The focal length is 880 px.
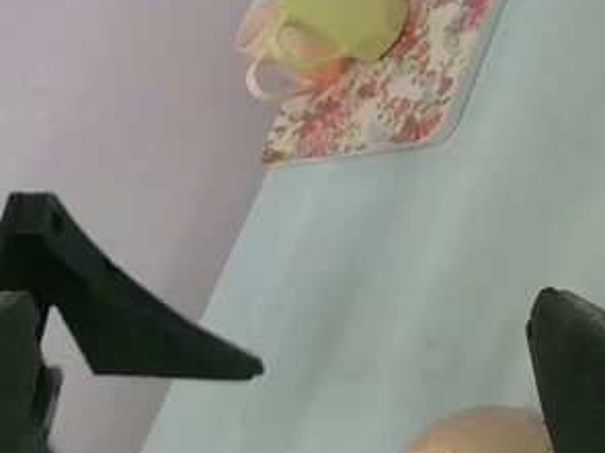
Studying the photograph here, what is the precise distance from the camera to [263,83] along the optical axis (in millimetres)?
938

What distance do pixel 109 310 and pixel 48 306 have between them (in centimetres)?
2.3

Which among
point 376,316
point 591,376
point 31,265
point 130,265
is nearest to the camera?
point 591,376

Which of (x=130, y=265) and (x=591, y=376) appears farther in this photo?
(x=130, y=265)

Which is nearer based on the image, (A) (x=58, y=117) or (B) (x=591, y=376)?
(B) (x=591, y=376)

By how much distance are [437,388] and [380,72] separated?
334 millimetres

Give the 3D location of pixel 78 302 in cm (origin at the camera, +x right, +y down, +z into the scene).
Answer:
(-8.5, 2.9, 33.6)

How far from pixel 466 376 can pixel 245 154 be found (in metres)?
0.498

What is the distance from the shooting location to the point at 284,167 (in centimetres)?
85.5

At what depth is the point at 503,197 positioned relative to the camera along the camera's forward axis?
547 millimetres

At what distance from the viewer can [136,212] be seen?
89.0 cm

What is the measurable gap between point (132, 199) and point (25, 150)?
11.5 cm

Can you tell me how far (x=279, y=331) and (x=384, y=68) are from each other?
24.0 centimetres

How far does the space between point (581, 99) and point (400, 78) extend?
0.218m

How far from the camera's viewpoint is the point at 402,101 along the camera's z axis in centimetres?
70.4

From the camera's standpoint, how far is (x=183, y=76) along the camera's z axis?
0.911m

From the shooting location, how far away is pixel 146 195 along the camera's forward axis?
89.6 centimetres

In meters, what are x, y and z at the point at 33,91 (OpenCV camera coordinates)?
(-0.259, -0.131, 0.843)

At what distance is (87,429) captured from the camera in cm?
87.7

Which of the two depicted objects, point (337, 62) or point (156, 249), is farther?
point (156, 249)

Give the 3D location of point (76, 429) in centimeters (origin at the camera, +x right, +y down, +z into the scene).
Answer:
(-22.4, 20.1, 87.3)

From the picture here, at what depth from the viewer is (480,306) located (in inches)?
20.36

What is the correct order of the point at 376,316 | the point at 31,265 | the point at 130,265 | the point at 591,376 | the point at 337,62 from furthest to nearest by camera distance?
the point at 130,265
the point at 337,62
the point at 376,316
the point at 31,265
the point at 591,376
